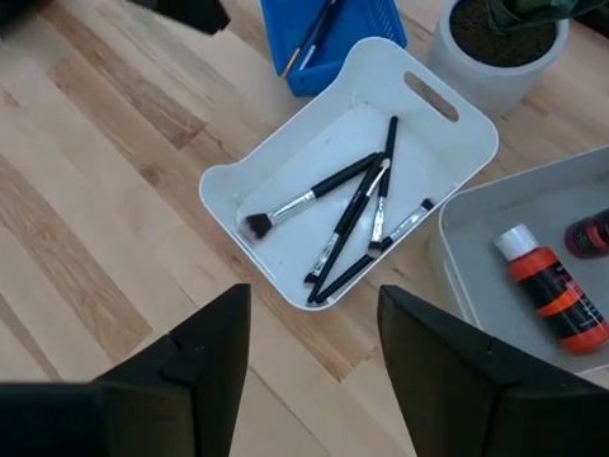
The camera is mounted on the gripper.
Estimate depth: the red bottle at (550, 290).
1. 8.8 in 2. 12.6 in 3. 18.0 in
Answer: 2. 12.6 in
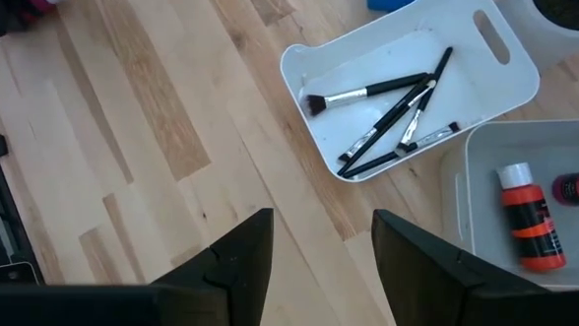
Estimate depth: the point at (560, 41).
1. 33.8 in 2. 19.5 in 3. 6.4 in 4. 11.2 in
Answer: 4. 11.2 in
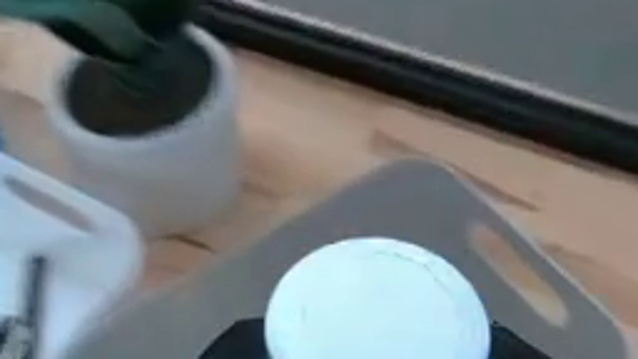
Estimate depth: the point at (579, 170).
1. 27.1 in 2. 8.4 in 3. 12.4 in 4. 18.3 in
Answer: 4. 18.3 in
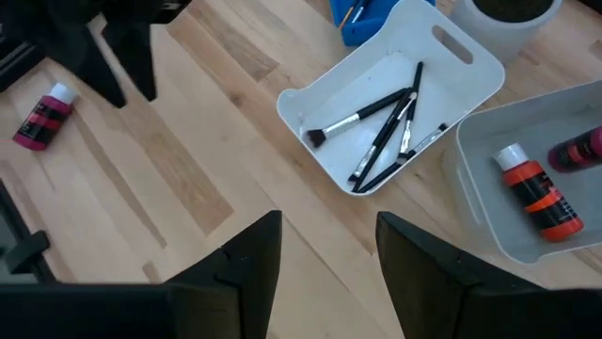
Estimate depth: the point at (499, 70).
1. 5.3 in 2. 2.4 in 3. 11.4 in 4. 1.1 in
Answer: 3. 11.4 in
